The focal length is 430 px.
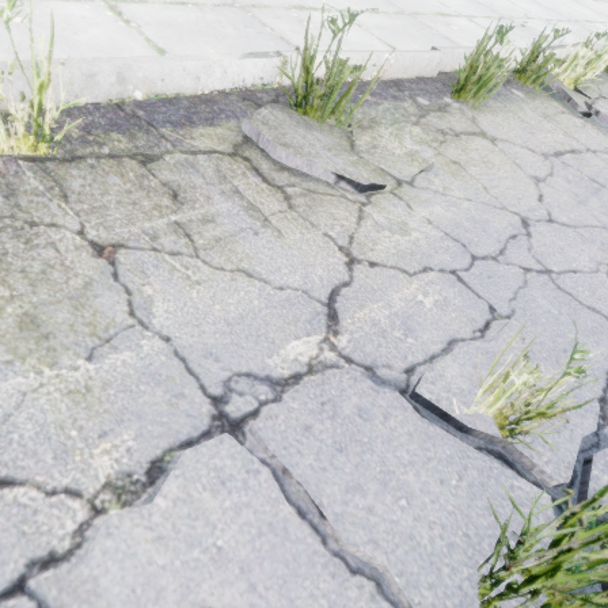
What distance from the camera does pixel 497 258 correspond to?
6.64 ft

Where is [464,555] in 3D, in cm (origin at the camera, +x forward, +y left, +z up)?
(100, -37, -59)

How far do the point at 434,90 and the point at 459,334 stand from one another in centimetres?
233

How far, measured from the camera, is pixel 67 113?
1.76m

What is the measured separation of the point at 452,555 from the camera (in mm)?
986

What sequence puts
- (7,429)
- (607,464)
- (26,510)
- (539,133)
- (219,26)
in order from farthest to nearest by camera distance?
1. (539,133)
2. (219,26)
3. (607,464)
4. (7,429)
5. (26,510)

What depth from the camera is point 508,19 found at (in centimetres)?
575

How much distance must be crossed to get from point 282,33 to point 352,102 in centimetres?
101

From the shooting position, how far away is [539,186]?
270 cm

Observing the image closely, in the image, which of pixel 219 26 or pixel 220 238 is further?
pixel 219 26

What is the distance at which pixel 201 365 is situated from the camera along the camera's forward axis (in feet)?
3.80

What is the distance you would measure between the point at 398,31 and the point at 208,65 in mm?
2507

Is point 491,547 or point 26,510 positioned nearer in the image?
point 26,510

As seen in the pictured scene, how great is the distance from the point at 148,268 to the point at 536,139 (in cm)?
294

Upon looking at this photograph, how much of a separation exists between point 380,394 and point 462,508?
13.8 inches

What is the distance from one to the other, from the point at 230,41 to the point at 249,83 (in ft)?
2.00

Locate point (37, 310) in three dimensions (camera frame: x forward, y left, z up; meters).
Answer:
(1.11, 0.72, -0.02)

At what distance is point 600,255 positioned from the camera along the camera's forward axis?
7.69ft

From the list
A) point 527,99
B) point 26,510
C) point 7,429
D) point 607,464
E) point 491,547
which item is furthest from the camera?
point 527,99

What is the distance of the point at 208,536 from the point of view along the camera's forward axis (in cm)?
83

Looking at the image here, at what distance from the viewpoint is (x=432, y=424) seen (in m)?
1.23

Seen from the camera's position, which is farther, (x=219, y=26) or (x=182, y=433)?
(x=219, y=26)

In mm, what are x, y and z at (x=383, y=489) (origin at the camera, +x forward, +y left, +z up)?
(1043, -192, -457)
